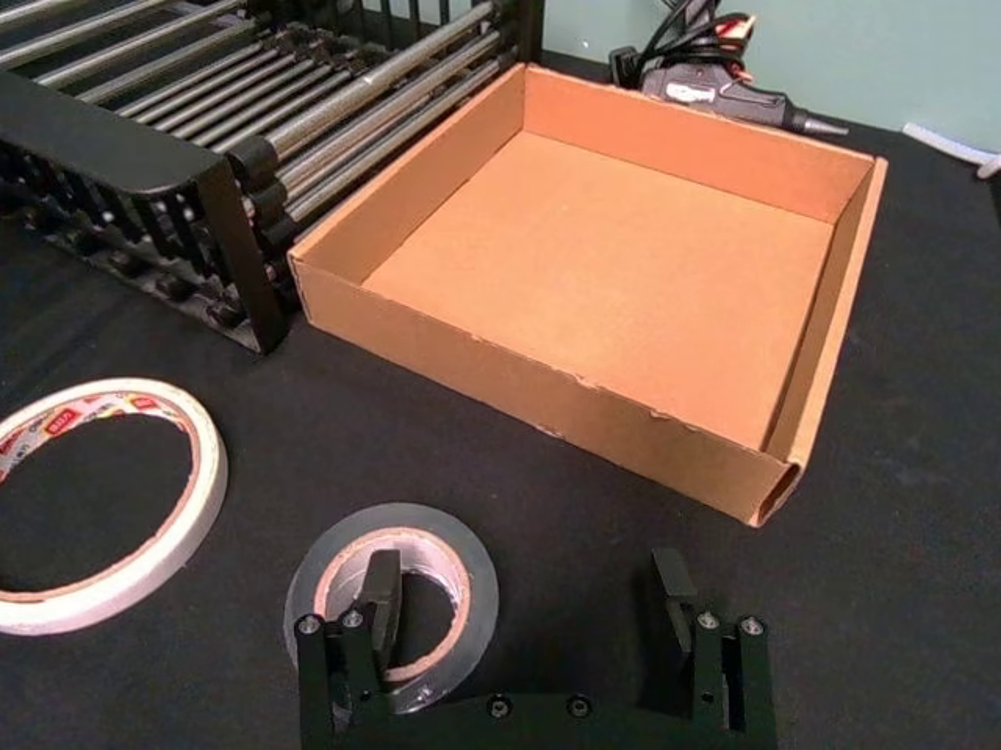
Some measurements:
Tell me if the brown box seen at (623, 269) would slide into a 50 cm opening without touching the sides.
Yes
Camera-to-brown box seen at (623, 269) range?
Approximately 29.6 cm
